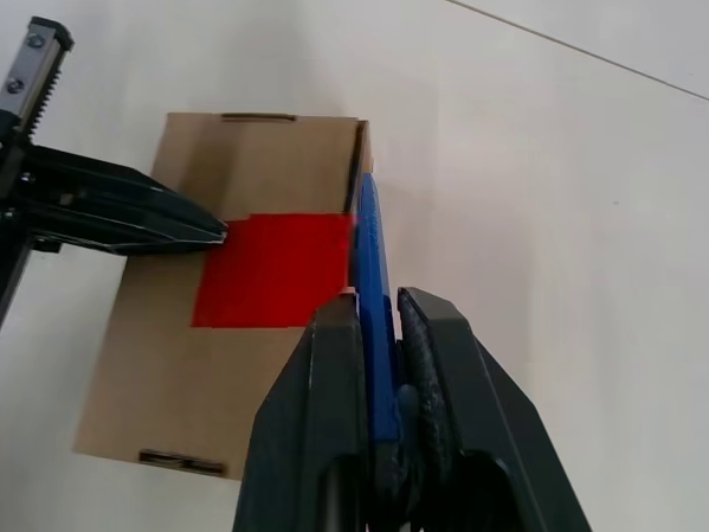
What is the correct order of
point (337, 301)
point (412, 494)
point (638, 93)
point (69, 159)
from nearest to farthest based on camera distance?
point (412, 494) → point (337, 301) → point (69, 159) → point (638, 93)

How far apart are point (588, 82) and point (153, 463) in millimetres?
272

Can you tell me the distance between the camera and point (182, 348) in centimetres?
16.7

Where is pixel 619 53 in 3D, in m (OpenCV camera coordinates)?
(0.146, -0.116, 0.254)

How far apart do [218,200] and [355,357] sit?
0.14m

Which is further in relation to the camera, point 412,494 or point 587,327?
point 587,327

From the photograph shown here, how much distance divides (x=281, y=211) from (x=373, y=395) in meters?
0.13

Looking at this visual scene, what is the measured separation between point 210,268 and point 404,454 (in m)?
0.13

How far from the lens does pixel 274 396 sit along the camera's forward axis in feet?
0.21

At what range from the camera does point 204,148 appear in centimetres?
20.4

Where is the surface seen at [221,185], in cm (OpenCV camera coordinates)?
(-5.5, -3.4, 19.4)

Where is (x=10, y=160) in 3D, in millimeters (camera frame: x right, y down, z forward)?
(-120, -37, 161)

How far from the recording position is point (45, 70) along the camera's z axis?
0.19 metres

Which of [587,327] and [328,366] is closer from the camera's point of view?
[328,366]

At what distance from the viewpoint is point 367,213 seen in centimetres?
11.8

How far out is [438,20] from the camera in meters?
0.28

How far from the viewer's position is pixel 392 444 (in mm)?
63

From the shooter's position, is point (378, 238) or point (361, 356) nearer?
point (361, 356)

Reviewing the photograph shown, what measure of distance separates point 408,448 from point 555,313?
0.570 feet

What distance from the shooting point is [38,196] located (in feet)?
0.55

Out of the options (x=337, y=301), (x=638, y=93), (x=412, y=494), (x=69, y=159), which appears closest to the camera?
(x=412, y=494)

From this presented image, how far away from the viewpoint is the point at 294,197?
0.19 metres

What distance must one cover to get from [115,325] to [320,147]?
106 mm
